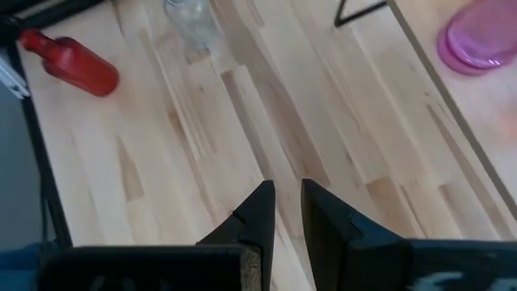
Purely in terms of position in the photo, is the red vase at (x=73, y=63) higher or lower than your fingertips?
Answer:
Higher.
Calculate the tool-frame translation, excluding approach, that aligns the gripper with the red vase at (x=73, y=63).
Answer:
Left by 27.1 centimeters / up by 3.6 centimeters.
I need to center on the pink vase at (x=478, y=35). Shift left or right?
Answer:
Right.
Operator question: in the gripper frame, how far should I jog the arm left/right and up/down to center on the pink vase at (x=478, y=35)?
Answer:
Right by 18.1 centimeters / up by 6.6 centimeters.
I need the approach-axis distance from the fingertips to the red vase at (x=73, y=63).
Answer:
27.3 centimeters.
